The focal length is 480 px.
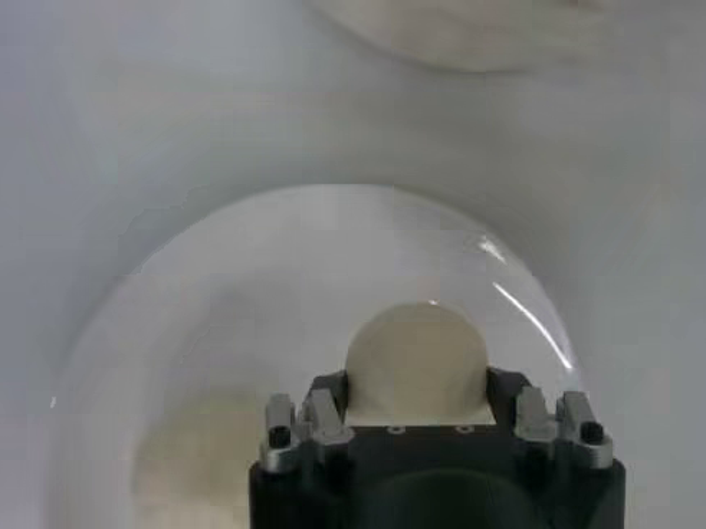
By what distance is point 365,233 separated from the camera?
28.7 cm

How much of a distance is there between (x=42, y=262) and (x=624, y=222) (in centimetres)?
37.6

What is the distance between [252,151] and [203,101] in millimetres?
40

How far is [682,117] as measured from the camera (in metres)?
0.34

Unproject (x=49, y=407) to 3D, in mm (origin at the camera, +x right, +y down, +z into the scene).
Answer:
(-170, 81, 280)

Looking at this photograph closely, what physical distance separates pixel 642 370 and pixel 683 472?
91 mm

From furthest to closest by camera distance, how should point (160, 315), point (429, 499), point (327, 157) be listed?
point (327, 157) → point (160, 315) → point (429, 499)

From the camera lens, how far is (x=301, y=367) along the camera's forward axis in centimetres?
29.4

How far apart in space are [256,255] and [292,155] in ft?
0.22

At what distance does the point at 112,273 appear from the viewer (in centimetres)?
28.5

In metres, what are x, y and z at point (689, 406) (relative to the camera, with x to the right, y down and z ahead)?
(0.258, 0.109, 0.337)

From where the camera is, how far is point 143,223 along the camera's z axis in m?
0.29

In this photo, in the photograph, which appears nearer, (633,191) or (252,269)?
(252,269)

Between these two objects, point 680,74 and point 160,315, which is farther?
point 680,74

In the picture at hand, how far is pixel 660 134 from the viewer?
0.33 metres

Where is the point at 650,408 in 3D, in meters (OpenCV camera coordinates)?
(0.223, 0.108, 0.332)

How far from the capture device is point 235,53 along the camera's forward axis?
11.61 inches

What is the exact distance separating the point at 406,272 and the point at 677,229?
21.7 centimetres

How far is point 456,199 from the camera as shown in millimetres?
312

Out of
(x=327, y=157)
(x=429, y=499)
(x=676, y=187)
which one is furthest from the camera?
(x=676, y=187)

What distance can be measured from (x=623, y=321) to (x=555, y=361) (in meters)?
0.07

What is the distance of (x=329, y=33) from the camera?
0.30 m

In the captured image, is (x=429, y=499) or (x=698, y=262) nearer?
(x=429, y=499)
